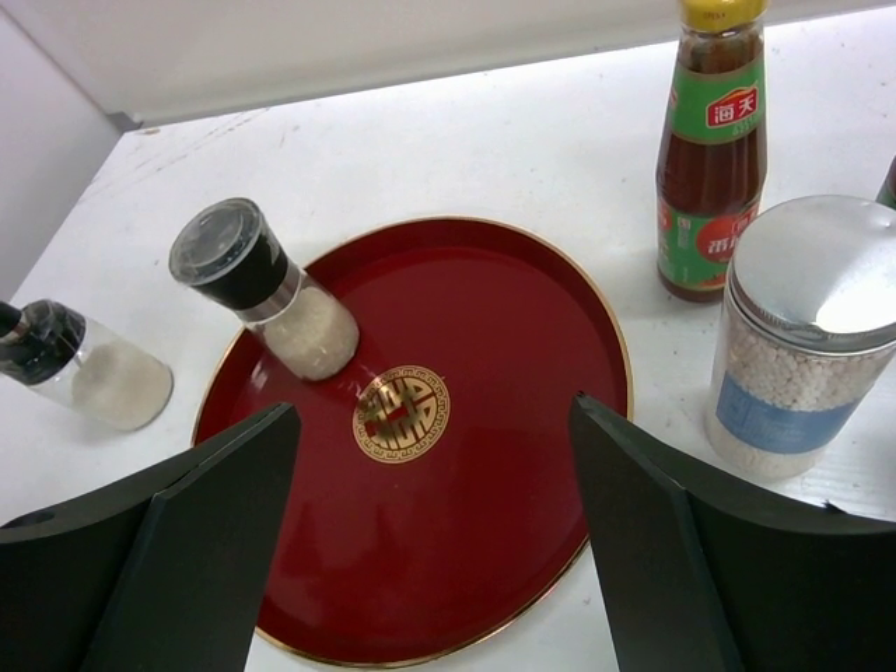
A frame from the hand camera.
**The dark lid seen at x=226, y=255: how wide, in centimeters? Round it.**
6 cm.

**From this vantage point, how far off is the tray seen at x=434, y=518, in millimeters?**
327 mm.

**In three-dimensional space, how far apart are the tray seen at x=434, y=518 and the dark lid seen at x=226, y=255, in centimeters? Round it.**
19 cm.

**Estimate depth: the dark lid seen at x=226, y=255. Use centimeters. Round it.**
30 cm.

